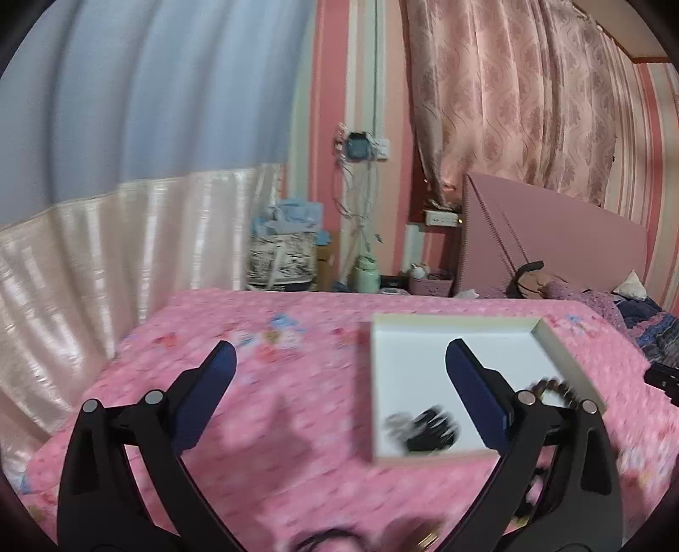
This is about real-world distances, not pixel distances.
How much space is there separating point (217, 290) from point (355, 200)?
761mm

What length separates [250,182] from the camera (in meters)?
0.561

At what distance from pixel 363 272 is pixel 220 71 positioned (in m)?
0.931

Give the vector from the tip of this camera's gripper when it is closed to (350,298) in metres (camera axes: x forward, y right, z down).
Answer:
(0.367, 0.021, 0.017)

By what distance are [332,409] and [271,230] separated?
0.726 meters

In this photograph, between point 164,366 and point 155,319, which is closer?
point 164,366

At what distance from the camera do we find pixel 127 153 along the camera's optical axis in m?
0.276

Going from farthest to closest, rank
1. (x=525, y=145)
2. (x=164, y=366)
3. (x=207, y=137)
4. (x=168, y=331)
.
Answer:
(x=525, y=145), (x=207, y=137), (x=168, y=331), (x=164, y=366)

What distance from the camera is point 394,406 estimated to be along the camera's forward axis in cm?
26.8

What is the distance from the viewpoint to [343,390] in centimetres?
29.2

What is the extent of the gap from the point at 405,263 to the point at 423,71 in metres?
0.867

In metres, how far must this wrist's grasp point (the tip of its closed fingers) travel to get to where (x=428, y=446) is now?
0.158

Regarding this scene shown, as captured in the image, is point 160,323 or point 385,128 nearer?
point 160,323

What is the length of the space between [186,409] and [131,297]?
41.3 centimetres

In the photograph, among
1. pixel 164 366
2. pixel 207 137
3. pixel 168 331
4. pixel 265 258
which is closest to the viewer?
pixel 164 366

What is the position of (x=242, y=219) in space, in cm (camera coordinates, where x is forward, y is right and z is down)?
(56.9, -22.3, -11.8)

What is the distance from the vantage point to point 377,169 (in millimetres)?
1043

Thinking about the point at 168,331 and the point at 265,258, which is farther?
the point at 265,258

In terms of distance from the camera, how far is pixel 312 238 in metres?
0.794

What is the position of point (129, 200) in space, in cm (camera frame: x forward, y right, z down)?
(31.1, -33.7, -11.3)

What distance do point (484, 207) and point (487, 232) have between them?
0.361 feet

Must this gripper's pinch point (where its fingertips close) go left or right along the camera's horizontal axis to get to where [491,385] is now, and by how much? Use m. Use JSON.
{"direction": "right", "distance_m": 0.050}

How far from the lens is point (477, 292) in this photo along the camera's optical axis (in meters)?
1.061

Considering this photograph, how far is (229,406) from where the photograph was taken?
0.808 ft

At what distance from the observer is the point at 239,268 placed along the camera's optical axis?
1.969ft

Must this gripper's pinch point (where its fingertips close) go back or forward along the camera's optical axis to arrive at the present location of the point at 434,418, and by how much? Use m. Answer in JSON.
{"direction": "forward", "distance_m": 0.078}

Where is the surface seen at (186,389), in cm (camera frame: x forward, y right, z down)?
(6.8, -4.9, 3.8)
